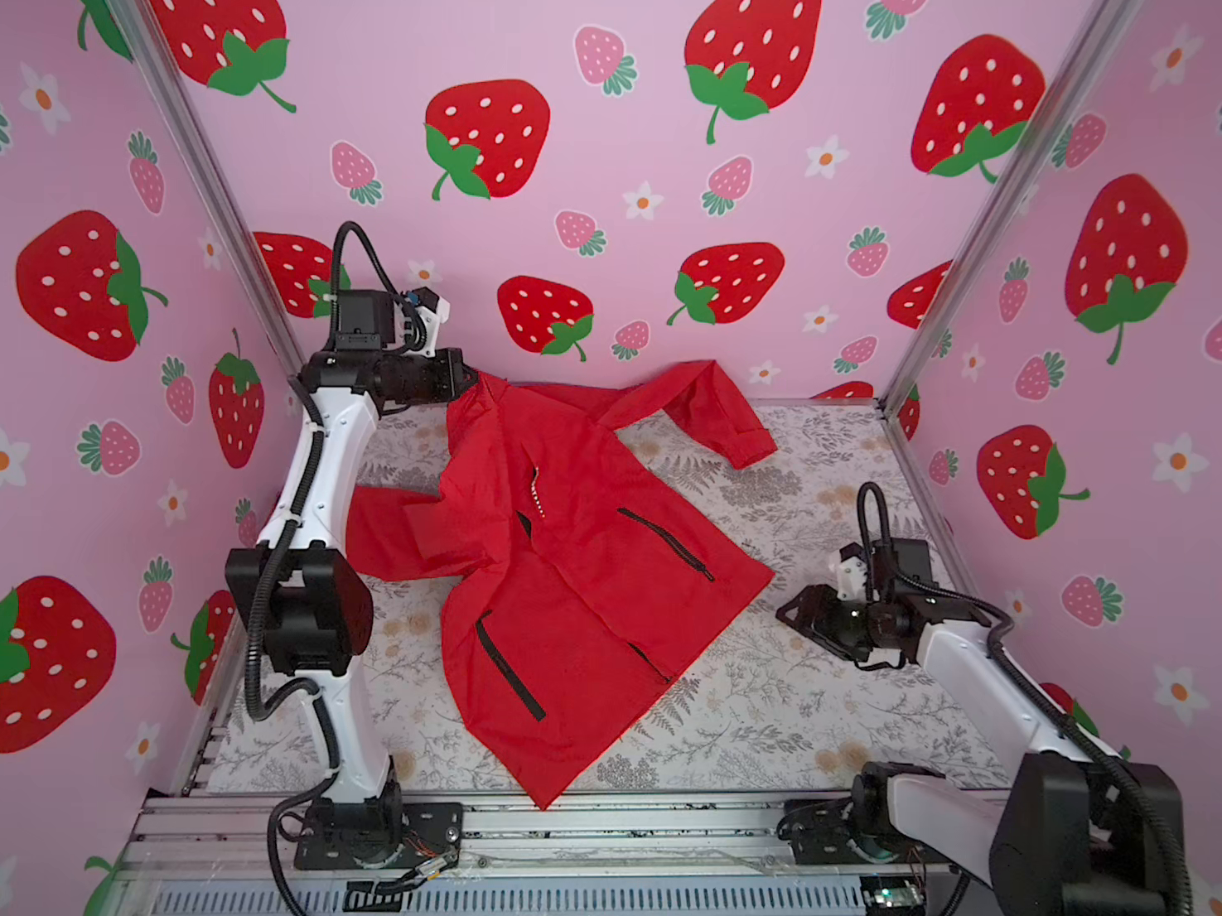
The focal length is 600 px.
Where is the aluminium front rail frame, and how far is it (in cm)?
(697, 856), 74.0 cm
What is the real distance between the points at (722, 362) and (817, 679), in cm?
57.8
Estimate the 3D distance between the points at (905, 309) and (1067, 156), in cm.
31.3
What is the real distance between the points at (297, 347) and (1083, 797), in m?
1.216
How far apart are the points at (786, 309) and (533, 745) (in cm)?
84.7
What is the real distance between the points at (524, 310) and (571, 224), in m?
0.184
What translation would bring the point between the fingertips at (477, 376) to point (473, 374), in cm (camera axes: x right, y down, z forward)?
-0.4, 0.0, -1.5
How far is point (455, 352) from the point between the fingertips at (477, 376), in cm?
10.3
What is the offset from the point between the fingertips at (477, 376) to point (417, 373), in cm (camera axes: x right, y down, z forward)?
-5.5, 1.4, -12.2
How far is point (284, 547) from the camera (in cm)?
49.3
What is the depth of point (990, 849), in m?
0.460
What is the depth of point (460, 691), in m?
0.840
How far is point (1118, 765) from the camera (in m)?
0.424
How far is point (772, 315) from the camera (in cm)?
111.5
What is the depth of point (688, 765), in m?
0.806
